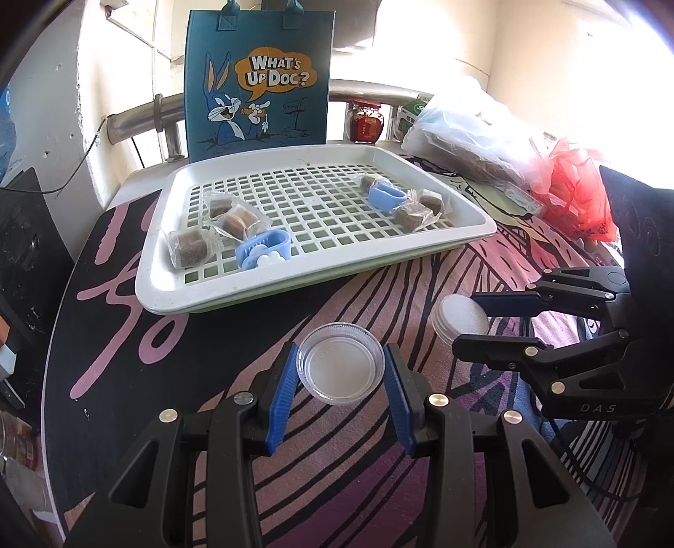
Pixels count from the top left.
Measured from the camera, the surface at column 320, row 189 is 28 cm away.
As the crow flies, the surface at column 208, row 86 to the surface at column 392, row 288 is 42 cm.
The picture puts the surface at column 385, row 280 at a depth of 20 cm.
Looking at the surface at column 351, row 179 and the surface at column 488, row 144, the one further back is the surface at column 488, row 144.
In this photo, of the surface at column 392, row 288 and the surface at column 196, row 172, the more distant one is the surface at column 196, row 172.
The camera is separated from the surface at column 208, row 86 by 29 cm.
